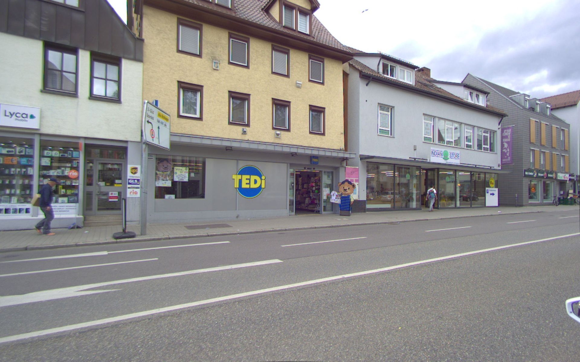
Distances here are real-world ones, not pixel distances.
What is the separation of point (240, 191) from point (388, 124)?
11.0 metres

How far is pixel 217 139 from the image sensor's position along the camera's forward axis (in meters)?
12.5

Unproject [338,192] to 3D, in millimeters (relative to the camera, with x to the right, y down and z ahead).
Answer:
(2553, 506, 16553)

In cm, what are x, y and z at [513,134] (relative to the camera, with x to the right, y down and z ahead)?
(2142, -456, 2881)

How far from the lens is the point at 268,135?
14.7 m

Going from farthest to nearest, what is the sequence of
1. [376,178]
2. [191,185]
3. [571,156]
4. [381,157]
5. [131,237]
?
[571,156] > [376,178] > [381,157] > [191,185] > [131,237]

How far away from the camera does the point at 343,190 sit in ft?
53.9

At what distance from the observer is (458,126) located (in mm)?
23682

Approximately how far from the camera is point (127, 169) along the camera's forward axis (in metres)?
11.5

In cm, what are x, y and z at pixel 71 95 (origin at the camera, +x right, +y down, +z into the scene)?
(-788, -300, 1060)

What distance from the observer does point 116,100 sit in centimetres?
1138

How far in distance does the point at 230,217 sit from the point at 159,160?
3.80 metres

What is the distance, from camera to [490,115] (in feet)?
85.5

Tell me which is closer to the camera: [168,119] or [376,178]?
[168,119]

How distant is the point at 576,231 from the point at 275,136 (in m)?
12.1

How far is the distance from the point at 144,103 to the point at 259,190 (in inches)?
261

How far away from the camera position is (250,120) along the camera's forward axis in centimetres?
1422

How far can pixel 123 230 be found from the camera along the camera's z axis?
8.94m

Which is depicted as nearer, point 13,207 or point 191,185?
point 13,207

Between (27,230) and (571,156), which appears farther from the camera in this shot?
(571,156)

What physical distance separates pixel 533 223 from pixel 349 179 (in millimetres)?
8556

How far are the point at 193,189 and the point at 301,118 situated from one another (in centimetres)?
658

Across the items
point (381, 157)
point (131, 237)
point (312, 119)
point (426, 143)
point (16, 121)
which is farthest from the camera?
point (426, 143)
